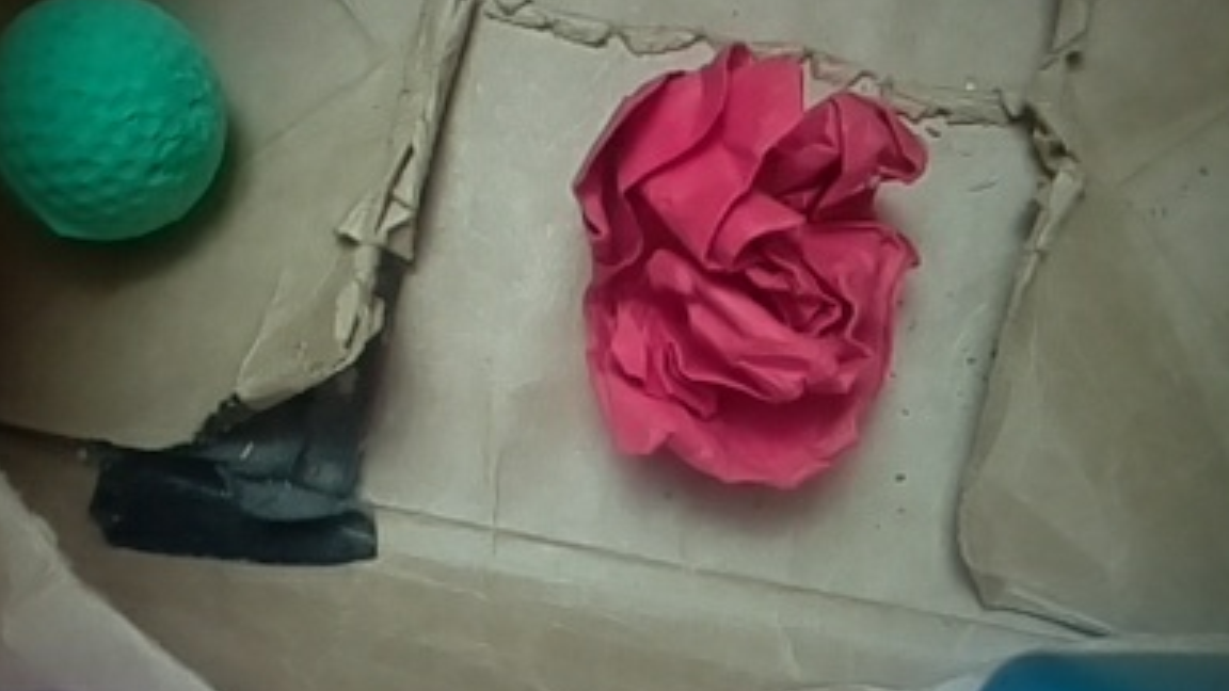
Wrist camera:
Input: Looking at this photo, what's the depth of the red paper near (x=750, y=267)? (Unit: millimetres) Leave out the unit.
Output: 142
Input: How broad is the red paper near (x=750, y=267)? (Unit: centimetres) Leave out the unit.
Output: 4.9
